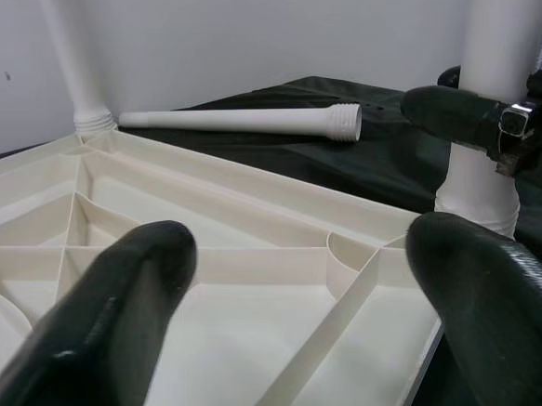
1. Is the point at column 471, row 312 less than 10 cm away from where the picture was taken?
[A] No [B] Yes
B
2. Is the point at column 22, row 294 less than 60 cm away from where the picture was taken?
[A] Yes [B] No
A
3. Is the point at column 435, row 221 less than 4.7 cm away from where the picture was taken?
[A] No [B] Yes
A
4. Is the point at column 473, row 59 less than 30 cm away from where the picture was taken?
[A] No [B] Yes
B
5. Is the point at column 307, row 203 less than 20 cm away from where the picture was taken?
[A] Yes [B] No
B
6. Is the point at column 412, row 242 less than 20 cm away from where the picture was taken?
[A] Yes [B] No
A
